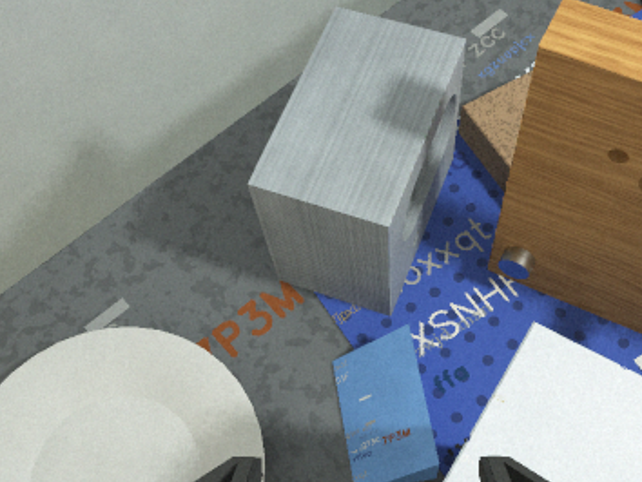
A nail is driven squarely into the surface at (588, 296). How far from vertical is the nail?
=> roughly 90 deg
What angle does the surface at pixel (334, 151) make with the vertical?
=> roughly 90 deg
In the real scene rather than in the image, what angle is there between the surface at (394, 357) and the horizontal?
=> roughly 39 deg
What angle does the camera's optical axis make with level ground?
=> roughly 61 deg
